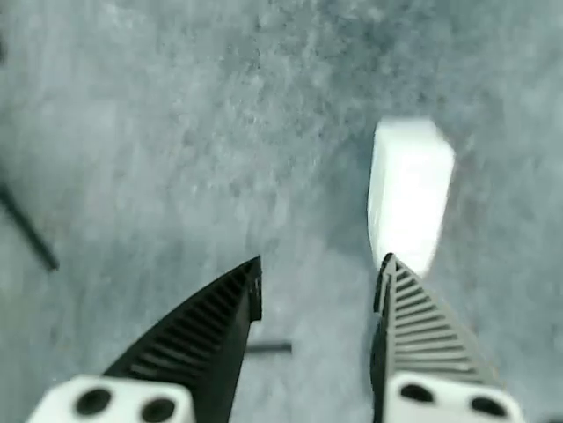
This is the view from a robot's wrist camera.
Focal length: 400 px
Prompt: Quick one: depth of the grey carpet at pixel <176, 105>?
Response: 15.3 cm

Prompt: the depth at the spot at <456, 312>?
Response: 17.9 cm

Prompt: Tell me the distance from the camera to the spot at <302, 389>.
Response: 20.1 cm

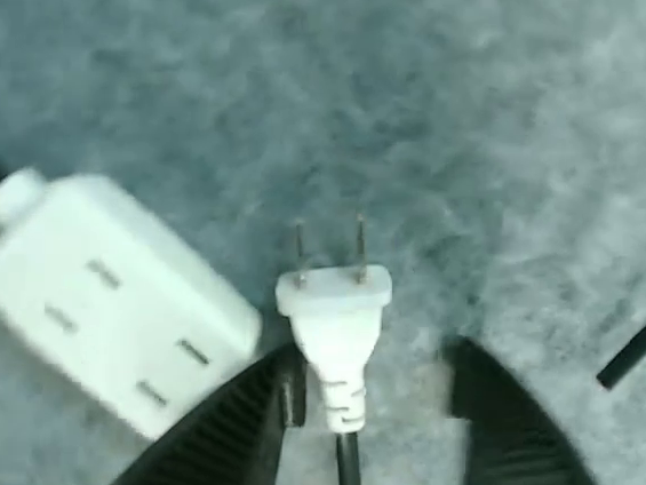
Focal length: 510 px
Prompt: Quick one: depth of the spot at <373, 268>?
Response: 10.9 cm

Prompt: the depth at the white moulded two-prong plug at pixel <335, 323>?
Response: 10.2 cm

Prompt: Tell me the distance from the camera to the grey carpeted worktop at pixel <543, 117>.
Response: 10.8 cm

